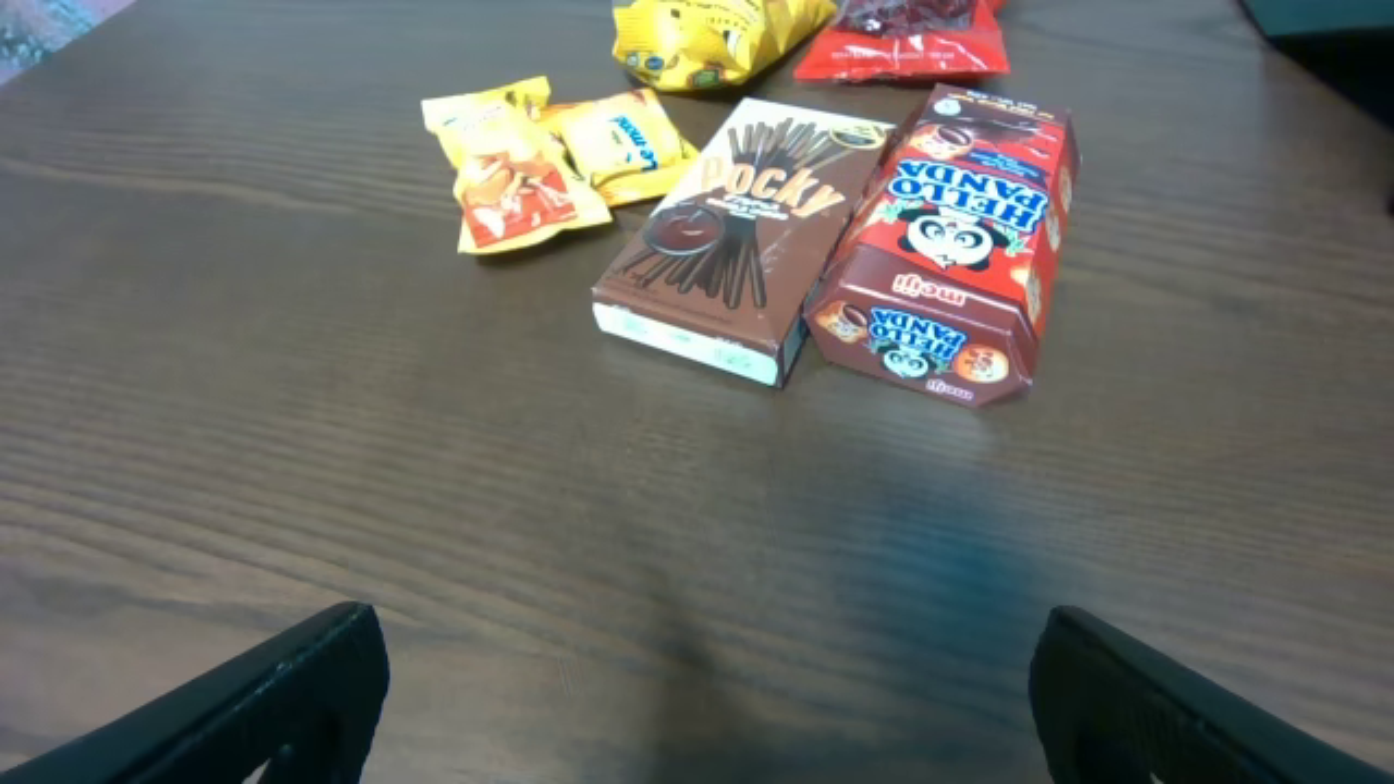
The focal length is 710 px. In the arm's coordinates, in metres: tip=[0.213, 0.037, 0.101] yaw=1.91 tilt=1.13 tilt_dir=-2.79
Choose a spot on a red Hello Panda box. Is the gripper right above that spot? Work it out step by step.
Red Hello Panda box: at (955, 247)
Where the gripper would land: below the image
Gap right in the image: about 0.087 m
Gap up in the image: about 0.162 m
Image right, in the arm's axes = (cos(yaw), sin(yaw)) = (cos(1.91), sin(1.91)) = (-0.333, 0.943)
Image up, in the arm's axes = (-sin(yaw), cos(yaw)) = (-0.943, -0.333)
Move = gap right * image right + gap up * image up = 0.087 * (-0.333, 0.943) + 0.162 * (-0.943, -0.333) = (-0.182, 0.028) m
Target = tip + move = (0.213, 0.037) + (-0.182, 0.028) = (0.031, 0.065) m
Distance to move = sqrt((-0.182)^2 + 0.028^2) = 0.184 m
Lined up (within 0.02 m)? 0.184 >= 0.02, so no
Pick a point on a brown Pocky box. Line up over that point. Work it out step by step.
Brown Pocky box: at (724, 240)
Where the gripper would land: below the image
Gap right in the image: about 0.007 m
Gap up in the image: about 0.187 m
Image right, in the arm's axes = (cos(yaw), sin(yaw)) = (cos(1.91), sin(1.91)) = (-0.333, 0.943)
Image up, in the arm's axes = (-sin(yaw), cos(yaw)) = (-0.943, -0.333)
Move = gap right * image right + gap up * image up = 0.007 * (-0.333, 0.943) + 0.187 * (-0.943, -0.333) = (-0.179, -0.056) m
Target = tip + move = (0.213, 0.037) + (-0.179, -0.056) = (0.034, -0.019) m
Distance to move = sqrt((-0.179)^2 + (-0.056)^2) = 0.188 m
Lined up before moving (within 0.02 m)? 0.188 >= 0.02, so no
